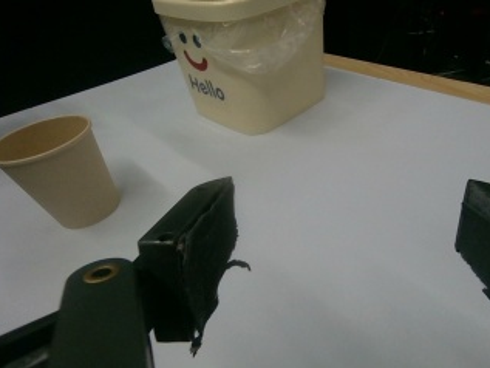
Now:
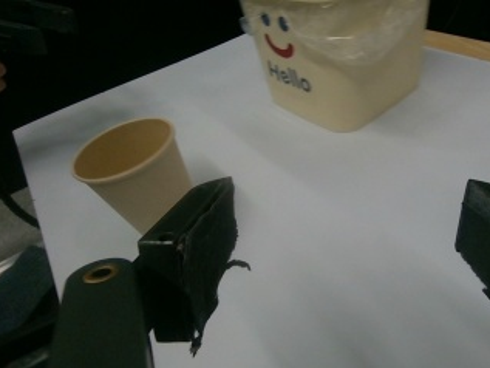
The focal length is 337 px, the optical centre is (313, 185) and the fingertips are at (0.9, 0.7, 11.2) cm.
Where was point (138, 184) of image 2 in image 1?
[52, 166]
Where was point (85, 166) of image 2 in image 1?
[0, 152]
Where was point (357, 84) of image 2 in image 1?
[263, 92]
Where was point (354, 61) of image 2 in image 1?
[255, 70]
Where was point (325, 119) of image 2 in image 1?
[239, 124]
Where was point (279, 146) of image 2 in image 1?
[198, 148]
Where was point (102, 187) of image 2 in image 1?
[15, 170]
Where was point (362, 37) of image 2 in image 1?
[259, 50]
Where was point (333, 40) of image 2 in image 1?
[235, 53]
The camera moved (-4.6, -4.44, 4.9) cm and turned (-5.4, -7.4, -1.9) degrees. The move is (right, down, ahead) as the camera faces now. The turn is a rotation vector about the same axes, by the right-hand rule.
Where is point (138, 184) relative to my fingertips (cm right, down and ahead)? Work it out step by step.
In image 1: (52, 166)
Lens distortion: small
With the camera's turn undone = (52, 166) rotated by (5.4, 7.4, 1.9) degrees = (115, 129)
Parallax in y = 129 - 184 = -55 px
Pixels from centre = 129 - 185 = -56 px
Depth = (focal length * move down - pixels from centre * move ahead) / parallax = (337 * (-4.44) - (-56) * 4.9) / (-55) = (-1496.28 - (-274.4)) / (-55) = -1221.88 / (-55) = 22.2 cm
Right of the camera = (x - centre x) * depth / focal length = (138 - 313) * 22.2 / 337 = -11.5 cm
Down from the camera = (y - centre y) * depth / focal length = (184 - 185) * 22.2 / 337 = -0.1 cm
From the fingertips = (right, down, depth) - fingertips = (-11.5, -0.1, 22.2) - (0.9, 0.7, 11.2) = (-12.4, -0.8, 11.0) cm
Would closing now pinch that exact spot? no
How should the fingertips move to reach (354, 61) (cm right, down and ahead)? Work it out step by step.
In image 1: (255, 70)
Lens distortion: small
With the camera's turn undone = (255, 70) rotated by (5.4, 7.4, 1.9) degrees = (302, 34)
Parallax in x = 302 - 354 = -52 px
Pixels from centre = 302 - 313 = -11 px
Depth = (focal length * move right - pixels from centre * move ahead) / parallax = (337 * (-4.6) - (-11) * 4.9) / (-52) = (-1550.2 - (-53.9)) / (-52) = -1496.3 / (-52) = 28.8 cm
Right of the camera = (x - centre x) * depth / focal length = (354 - 313) * 28.8 / 337 = 3.5 cm
Down from the camera = (y - centre y) * depth / focal length = (61 - 185) * 28.8 / 337 = -10.6 cm
From the fingertips = (right, down, depth) - fingertips = (3.5, -10.6, 28.8) - (0.9, 0.7, 11.2) = (2.6, -11.3, 17.6) cm
Would closing now pinch that exact spot? no
